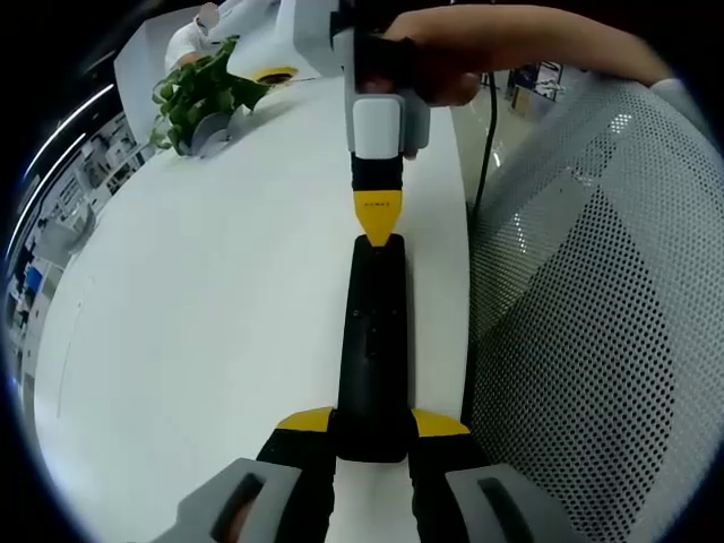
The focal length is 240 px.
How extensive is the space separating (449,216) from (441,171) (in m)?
0.086

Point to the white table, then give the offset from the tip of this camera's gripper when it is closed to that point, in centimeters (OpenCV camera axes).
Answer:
(204, 317), offset (-13.4, -2.9, 3.2)

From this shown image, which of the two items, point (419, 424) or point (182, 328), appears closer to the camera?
point (419, 424)

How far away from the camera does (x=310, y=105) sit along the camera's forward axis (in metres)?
0.471

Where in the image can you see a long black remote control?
[373,339]

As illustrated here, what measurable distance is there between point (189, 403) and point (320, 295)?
0.131m

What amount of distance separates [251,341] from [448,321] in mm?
133

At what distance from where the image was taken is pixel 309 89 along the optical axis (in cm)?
64.1

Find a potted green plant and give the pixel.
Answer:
[197,97]

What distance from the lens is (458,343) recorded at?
5.52 inches

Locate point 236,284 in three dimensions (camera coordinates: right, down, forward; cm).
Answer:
(-11.2, -0.5, 17.2)

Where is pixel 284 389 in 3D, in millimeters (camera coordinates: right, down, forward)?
(-55, 60, 129)

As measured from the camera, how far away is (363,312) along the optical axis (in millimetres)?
129

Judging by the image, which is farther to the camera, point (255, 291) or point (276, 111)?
point (276, 111)

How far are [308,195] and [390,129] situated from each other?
0.159m

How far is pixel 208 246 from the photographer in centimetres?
19.9

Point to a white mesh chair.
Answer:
(588, 317)

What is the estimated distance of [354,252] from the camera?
0.158 metres

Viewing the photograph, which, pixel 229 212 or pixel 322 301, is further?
pixel 229 212

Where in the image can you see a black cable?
[490,136]

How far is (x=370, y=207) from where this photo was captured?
0.437 feet

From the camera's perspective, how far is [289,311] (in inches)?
6.21
